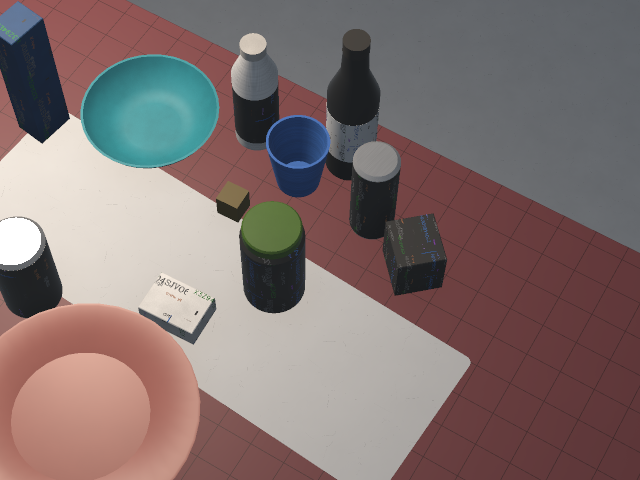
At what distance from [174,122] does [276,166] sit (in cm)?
17.6

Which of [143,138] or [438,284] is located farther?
[143,138]

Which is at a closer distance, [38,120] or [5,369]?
[5,369]

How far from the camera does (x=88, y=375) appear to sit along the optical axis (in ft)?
4.711

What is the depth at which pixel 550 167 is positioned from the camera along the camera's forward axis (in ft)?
7.658

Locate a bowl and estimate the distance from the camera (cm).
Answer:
(149, 111), 161.2 cm

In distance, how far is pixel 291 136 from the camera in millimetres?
1542

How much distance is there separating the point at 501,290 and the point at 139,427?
0.437 m

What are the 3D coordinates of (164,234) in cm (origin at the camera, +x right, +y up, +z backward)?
(-18.2, 0.6, -153.0)

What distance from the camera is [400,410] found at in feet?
4.671

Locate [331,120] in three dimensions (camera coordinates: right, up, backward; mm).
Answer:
(13, 136, -1483)

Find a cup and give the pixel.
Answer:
(298, 149)

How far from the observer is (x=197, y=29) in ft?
8.137

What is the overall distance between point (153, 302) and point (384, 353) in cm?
26.3

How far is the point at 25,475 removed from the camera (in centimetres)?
137.5

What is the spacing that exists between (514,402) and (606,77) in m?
1.159

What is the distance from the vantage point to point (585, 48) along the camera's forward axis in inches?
97.17

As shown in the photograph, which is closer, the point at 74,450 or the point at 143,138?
the point at 74,450

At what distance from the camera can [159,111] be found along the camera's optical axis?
1612mm
